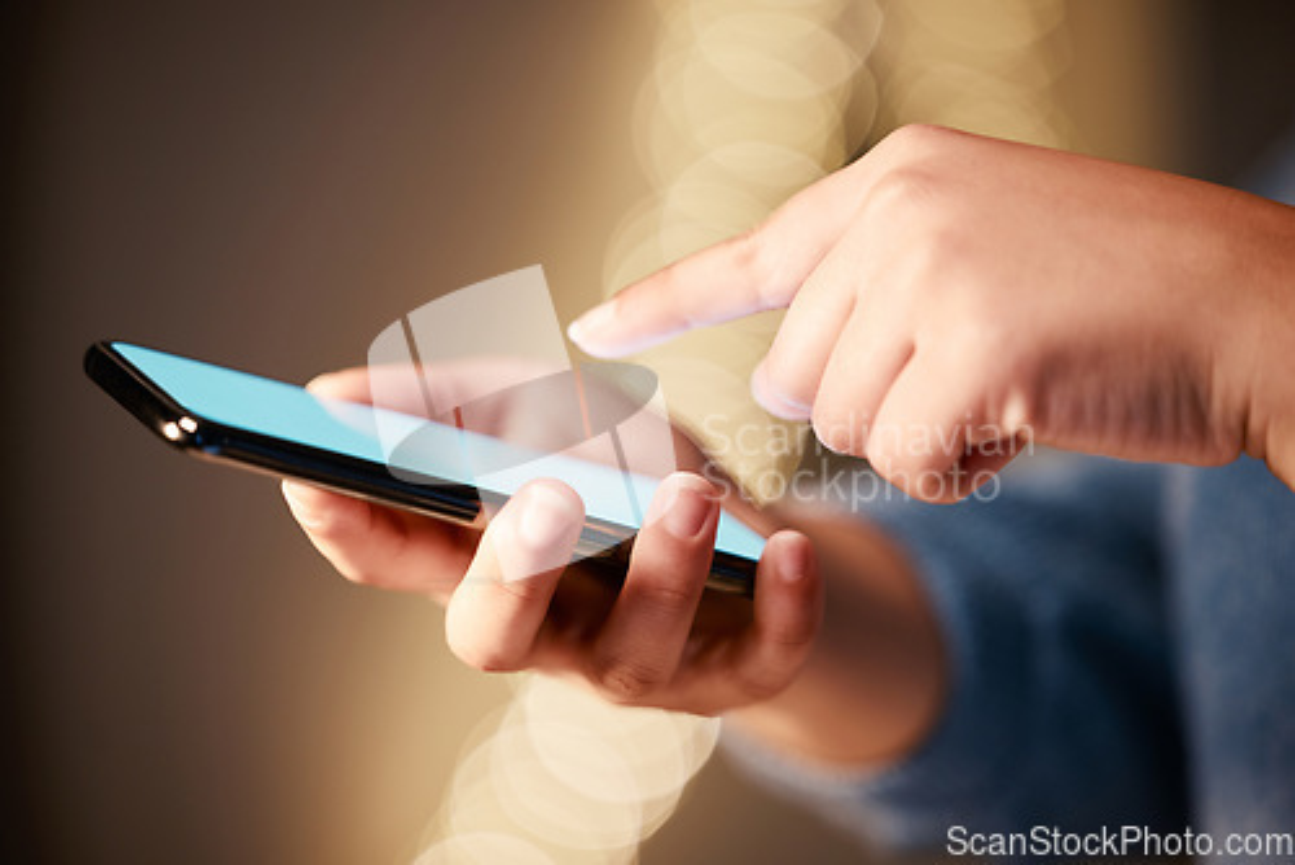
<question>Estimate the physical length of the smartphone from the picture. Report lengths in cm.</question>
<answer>13.6</answer>
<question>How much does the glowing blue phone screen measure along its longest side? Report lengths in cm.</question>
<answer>13.7</answer>
